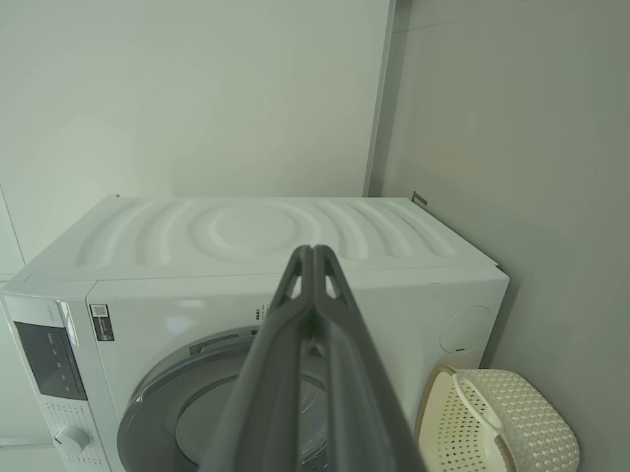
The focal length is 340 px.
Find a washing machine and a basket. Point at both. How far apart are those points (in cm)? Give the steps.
Washing machine: at (135, 303), depth ≈ 51.9 cm
Basket: at (476, 440), depth ≈ 60.1 cm
Offset in the image plane ≈ 62.7 cm
Depth offset = 60.1 − 51.9 = 8.2 cm
Straight-line distance = √(offset in the image plane² + depth offset²) = √(62.7² + 8.2²) = 63.2 cm
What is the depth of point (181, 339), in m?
0.534
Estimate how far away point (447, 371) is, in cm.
59.0
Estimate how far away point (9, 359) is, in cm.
118.7
